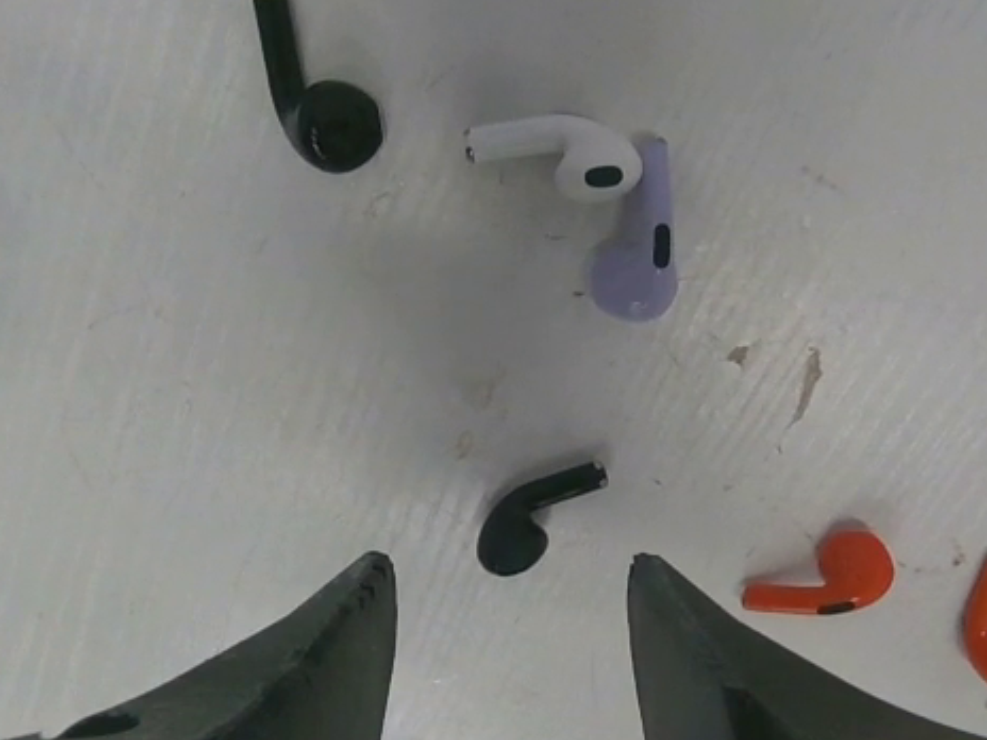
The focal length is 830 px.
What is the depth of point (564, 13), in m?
0.147
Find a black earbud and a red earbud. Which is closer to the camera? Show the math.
Black earbud: pixel (330, 118), depth ≈ 14.6 cm
Red earbud: pixel (854, 560), depth ≈ 17.9 cm
Comparison: 14.6 < 17.9
Closer to the camera: black earbud
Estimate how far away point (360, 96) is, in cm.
14.8
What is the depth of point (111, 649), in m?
0.198
